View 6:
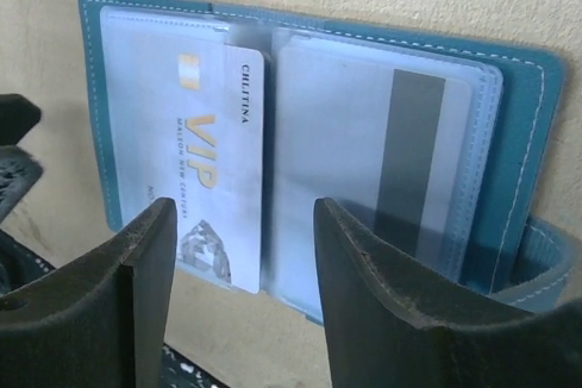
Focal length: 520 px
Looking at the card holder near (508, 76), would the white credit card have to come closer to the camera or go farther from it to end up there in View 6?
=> Closer.
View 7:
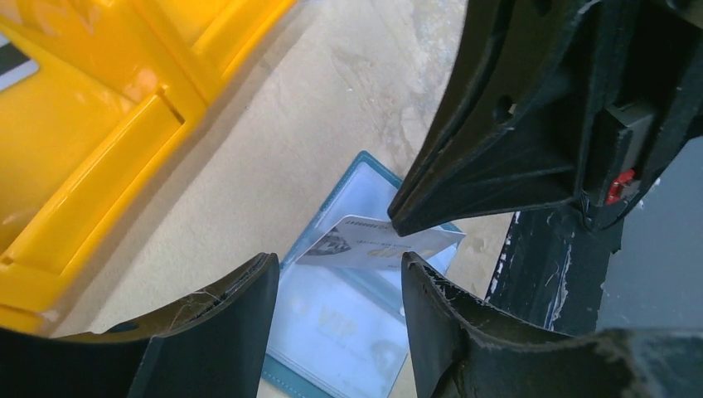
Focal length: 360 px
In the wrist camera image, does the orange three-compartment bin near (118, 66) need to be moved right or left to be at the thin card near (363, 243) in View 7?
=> Right.
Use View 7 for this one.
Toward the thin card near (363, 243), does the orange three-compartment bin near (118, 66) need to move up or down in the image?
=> Down.
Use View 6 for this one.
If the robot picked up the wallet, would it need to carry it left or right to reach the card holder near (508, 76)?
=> Right.
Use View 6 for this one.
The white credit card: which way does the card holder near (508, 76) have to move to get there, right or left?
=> Left.
